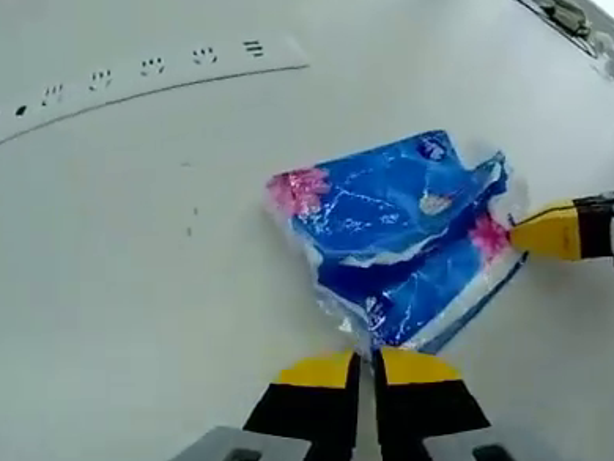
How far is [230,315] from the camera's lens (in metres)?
0.136

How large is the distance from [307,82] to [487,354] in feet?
0.690

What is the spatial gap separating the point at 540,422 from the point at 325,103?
9.47 inches

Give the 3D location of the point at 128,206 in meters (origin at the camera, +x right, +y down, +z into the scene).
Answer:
(-0.091, -0.010, 0.151)

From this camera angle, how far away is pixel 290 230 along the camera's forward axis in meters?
0.152

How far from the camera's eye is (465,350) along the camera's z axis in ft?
0.467

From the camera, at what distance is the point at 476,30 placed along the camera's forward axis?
384 mm

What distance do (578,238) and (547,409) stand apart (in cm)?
9.9

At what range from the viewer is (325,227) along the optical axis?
151mm

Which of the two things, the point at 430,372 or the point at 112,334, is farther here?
the point at 112,334

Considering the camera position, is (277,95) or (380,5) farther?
(380,5)

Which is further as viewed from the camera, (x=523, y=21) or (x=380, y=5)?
(x=523, y=21)

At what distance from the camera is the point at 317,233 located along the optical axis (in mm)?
149

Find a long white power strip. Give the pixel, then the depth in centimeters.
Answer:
(137, 81), 19.7 centimeters

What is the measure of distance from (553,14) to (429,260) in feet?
4.243

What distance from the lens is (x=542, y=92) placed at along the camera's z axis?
327 mm

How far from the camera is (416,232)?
156 mm

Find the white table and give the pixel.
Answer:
(59, 238)

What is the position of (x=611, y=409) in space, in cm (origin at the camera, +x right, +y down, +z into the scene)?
(19.0, 12.9, 12.5)
